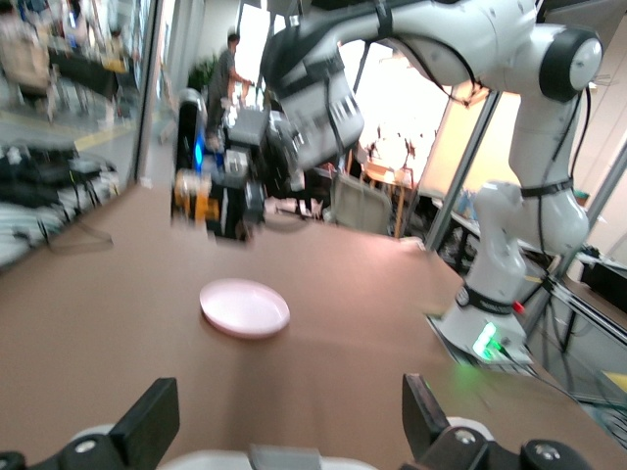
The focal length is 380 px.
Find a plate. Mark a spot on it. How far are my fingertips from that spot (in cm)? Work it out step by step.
Where the fingertips would meet: at (292, 382), depth ≈ 16.4 cm
Plate: at (245, 308), depth ≈ 80.5 cm
Forward = object depth - fingertip depth = 80.5 - 16.4 = 64.1 cm
Right of the fingertips ≈ -14.1 cm
Down from the fingertips ≈ 8.5 cm
Total distance = sqrt(forward^2 + right^2 + down^2) = sqrt(64.1^2 + (-14.1)^2 + 8.5^2) = 66.2 cm
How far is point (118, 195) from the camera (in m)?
1.232
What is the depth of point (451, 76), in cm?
52.2
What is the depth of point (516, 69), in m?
0.580
